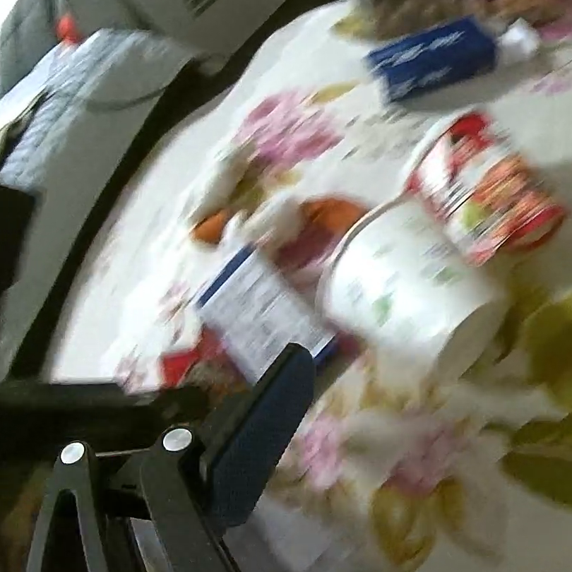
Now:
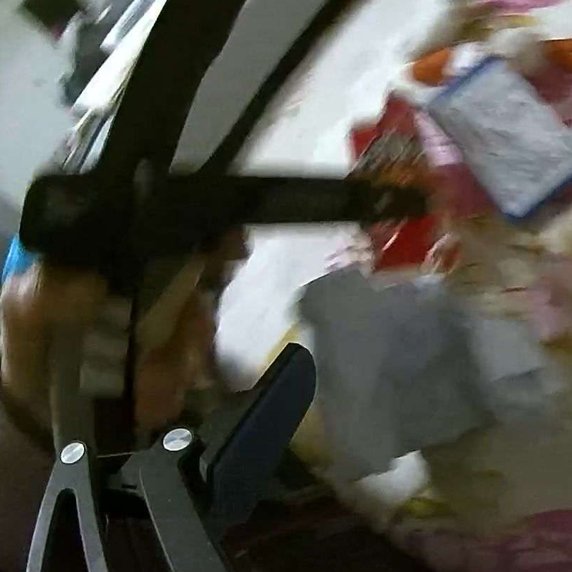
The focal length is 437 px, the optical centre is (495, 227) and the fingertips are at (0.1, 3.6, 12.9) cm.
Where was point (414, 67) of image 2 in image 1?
[198, 230]
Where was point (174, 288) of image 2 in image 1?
[28, 491]
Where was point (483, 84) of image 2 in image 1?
[236, 279]
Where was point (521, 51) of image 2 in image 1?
[277, 220]
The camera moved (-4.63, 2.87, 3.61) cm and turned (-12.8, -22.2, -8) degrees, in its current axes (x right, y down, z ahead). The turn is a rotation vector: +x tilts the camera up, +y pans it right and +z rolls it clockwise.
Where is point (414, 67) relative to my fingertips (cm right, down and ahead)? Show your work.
In image 1: (198, 230)
Lens distortion: too large to triangulate
Depth: about 32.0 cm
Right of the camera: about -6.3 cm
Down from the camera: about -12.5 cm
Offset = (right, down, depth) - fingertips = (-6.3, -12.5, 32.0) - (0.1, 3.6, 12.9) = (-6.4, -16.1, 19.1) cm
Between the fingers? no
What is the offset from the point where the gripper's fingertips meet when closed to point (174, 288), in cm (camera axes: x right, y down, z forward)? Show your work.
In image 1: (28, 491)
Lens distortion: too large to triangulate
Depth: about 11.2 cm
Right of the camera: about -10.4 cm
Down from the camera: about 2.0 cm
Offset = (right, down, depth) - fingertips = (-10.4, 2.0, 11.2) - (0.1, 3.6, 12.9) = (-10.5, -1.6, -1.7) cm
Between the fingers? no
